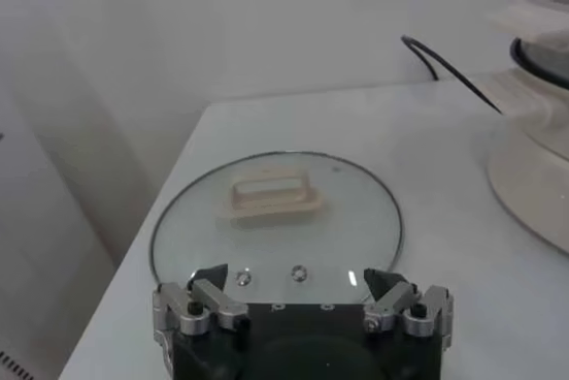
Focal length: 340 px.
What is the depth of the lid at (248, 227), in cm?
38.9
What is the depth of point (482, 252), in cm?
32.9
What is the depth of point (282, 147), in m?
0.523
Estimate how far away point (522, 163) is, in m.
0.333
